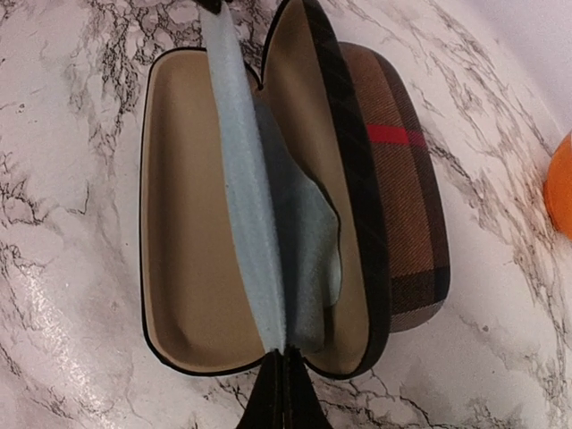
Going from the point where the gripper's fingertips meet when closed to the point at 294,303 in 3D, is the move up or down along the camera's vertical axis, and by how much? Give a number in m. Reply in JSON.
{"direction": "up", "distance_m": 0.022}

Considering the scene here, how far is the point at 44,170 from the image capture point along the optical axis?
0.136m

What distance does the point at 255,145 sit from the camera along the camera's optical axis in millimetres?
98

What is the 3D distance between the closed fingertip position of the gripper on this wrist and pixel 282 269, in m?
0.034

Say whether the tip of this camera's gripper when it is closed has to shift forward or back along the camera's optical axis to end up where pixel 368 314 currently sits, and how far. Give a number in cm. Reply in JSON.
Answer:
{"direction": "back", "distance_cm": 1.9}

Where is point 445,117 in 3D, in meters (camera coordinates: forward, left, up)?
(0.205, -0.127, 0.073)

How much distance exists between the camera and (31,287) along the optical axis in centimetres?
11.9

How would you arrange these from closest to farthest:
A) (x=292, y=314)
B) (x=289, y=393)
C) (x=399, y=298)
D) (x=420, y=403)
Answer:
(x=289, y=393)
(x=292, y=314)
(x=399, y=298)
(x=420, y=403)

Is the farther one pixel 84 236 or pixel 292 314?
pixel 84 236

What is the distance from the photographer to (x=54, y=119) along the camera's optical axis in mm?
145

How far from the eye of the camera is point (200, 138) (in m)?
0.149

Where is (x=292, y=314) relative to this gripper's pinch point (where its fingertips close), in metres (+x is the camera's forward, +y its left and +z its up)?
(0.003, -0.003, 0.019)

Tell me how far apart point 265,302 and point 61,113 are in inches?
6.37

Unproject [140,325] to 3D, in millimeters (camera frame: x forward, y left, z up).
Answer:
(127, 64, -53)

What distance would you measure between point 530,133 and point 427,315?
252 millimetres

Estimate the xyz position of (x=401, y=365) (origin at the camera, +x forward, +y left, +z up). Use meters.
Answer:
(0.146, -0.067, -0.084)

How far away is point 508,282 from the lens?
177mm

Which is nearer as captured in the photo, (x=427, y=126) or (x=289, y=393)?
(x=289, y=393)

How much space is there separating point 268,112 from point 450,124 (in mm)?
149

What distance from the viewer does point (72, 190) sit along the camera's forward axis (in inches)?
5.39

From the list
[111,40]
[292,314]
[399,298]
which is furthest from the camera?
[111,40]

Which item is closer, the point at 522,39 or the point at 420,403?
the point at 420,403

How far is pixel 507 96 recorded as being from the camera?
0.241 m

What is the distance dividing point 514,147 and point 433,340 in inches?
7.60

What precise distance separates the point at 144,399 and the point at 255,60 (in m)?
0.203

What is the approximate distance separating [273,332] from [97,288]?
0.092 meters

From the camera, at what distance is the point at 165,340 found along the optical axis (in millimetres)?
109
